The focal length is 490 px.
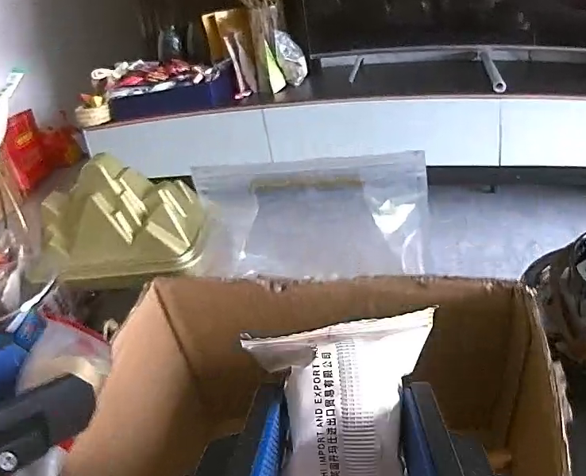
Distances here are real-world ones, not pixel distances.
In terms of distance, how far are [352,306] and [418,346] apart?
0.16 metres

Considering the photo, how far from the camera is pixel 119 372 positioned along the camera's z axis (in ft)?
0.87

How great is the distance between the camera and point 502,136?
46.87 inches

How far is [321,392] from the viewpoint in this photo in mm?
111

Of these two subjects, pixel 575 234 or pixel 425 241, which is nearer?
pixel 425 241

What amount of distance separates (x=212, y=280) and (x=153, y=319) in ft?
0.16

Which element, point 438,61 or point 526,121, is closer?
point 526,121

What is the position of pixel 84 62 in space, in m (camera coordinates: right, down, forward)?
(-1.352, -1.126, 2.801)

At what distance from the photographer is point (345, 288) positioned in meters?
0.28

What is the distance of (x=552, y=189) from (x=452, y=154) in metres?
0.42

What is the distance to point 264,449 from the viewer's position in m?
0.09

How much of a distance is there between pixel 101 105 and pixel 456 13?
1.14 meters

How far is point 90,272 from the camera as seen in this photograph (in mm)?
443

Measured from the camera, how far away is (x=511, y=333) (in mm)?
264

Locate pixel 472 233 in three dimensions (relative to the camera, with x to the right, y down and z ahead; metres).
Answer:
(0.487, -0.016, 1.274)

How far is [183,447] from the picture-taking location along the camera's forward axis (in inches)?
12.84

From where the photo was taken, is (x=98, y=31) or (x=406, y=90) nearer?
(x=406, y=90)
